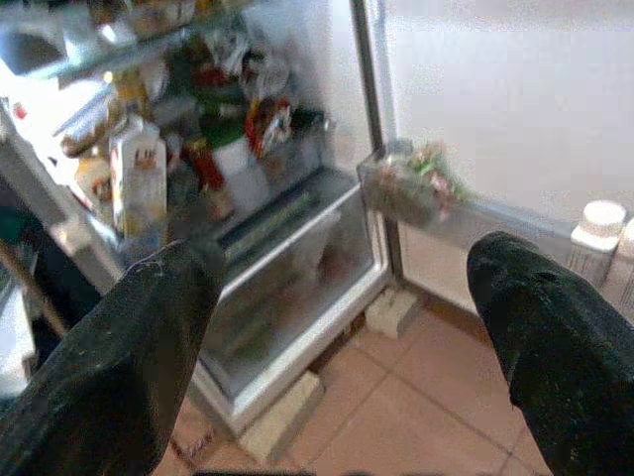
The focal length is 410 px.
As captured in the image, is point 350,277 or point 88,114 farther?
point 350,277

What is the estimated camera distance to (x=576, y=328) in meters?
0.063

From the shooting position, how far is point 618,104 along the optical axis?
0.454 metres

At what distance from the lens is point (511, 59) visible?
0.512 meters

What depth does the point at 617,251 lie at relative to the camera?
0.425m

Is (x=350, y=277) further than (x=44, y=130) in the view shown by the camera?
Yes

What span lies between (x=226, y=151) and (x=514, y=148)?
48.1 cm

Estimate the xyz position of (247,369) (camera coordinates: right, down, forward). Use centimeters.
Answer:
(-14.6, 27.0, 81.8)

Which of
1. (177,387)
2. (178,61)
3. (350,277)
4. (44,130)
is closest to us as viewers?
(177,387)

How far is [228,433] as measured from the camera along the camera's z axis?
0.790 m

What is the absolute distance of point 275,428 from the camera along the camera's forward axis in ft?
2.699

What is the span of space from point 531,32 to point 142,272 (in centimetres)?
55.4

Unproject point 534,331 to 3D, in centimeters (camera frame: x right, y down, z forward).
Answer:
(3.9, 1.7, 7.2)

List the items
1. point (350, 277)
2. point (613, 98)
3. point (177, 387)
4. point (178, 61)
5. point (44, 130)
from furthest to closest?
point (350, 277) > point (178, 61) > point (44, 130) > point (613, 98) > point (177, 387)

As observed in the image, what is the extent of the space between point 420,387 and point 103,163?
0.761 m

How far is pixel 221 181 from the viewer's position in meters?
0.750

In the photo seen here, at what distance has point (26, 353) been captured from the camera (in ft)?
1.871

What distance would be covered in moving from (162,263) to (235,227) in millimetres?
736

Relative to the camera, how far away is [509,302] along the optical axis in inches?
3.15

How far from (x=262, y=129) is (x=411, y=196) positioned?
0.323m

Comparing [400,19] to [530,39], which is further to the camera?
[400,19]

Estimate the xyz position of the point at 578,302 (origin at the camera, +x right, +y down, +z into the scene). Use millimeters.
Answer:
(44, 11, 67)

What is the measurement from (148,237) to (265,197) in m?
0.250
